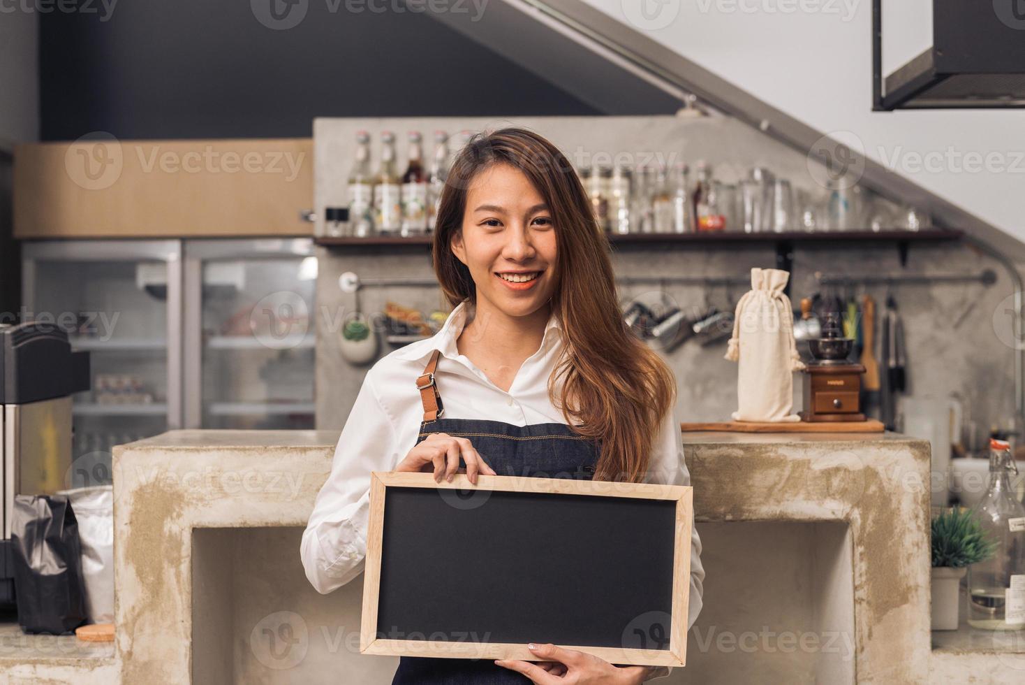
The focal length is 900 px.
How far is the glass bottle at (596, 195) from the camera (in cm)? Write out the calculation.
Edge pixels: (600, 167), (602, 231)
True size ≈ 26.5 cm
Apparent size = √((602 − 600)² + (231 − 167)²) = 64 px
Distance = focal length × true size ÷ apparent size = 900 × 26.5 ÷ 64 = 372.7 cm
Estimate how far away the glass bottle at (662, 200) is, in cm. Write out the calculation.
Edge pixels: (659, 167), (663, 233)
True size ≈ 27.3 cm
Apparent size = √((663 − 659)² + (233 − 167)²) = 66 px
Distance = focal length × true size ÷ apparent size = 900 × 27.3 ÷ 66 = 372.3 cm
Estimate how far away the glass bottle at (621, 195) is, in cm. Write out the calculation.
Edge pixels: (618, 165), (621, 234)
True size ≈ 28.3 cm
Apparent size = √((621 − 618)² + (234 − 165)²) = 69 px
Distance = focal length × true size ÷ apparent size = 900 × 28.3 ÷ 69 = 369.1 cm
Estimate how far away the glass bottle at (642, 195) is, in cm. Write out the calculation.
Edge pixels: (638, 165), (642, 232)
True size ≈ 28.4 cm
Apparent size = √((642 − 638)² + (232 − 165)²) = 67 px
Distance = focal length × true size ÷ apparent size = 900 × 28.4 ÷ 67 = 381.5 cm
